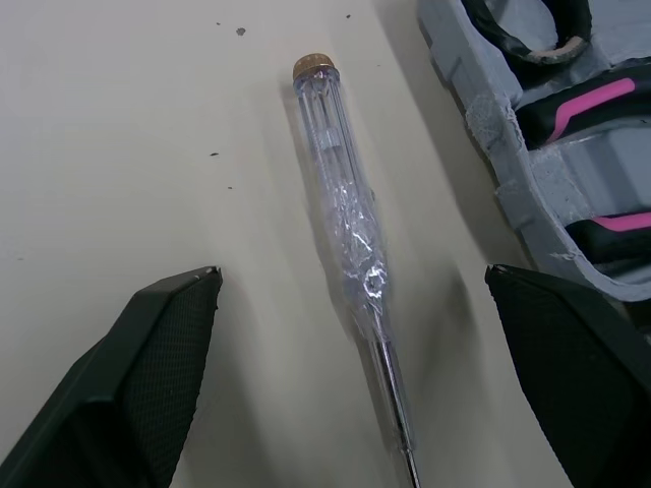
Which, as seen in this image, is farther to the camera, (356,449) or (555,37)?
(555,37)

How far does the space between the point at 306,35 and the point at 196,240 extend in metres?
0.077

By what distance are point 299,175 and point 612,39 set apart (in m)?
0.117

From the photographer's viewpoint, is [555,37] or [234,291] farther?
[555,37]

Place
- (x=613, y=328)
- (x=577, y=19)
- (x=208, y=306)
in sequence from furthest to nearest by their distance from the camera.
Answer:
(x=577, y=19) → (x=208, y=306) → (x=613, y=328)

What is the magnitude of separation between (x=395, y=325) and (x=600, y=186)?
7.8cm

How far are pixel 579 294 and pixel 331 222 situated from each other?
61 millimetres

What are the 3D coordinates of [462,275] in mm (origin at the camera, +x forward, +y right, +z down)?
(112, 39, 9)

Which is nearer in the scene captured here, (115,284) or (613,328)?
(613,328)

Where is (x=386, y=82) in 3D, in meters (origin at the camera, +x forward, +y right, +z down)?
(0.127, 0.020, -0.052)

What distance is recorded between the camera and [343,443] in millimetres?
99

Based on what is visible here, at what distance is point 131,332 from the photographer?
0.065m

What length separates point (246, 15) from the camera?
0.433 ft

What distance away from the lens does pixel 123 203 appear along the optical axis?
109 millimetres

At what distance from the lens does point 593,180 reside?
0.120 metres

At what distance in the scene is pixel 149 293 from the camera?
7.4cm

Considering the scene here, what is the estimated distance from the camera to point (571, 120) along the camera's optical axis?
0.115 meters

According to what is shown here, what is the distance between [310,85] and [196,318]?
76mm

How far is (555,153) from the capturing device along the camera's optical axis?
12.1cm

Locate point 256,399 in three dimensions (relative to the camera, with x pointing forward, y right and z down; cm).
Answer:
(9.9, -1.6, 3.8)

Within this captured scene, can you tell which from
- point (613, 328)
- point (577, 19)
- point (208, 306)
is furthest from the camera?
point (577, 19)

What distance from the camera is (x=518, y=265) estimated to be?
116mm

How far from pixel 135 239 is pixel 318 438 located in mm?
70
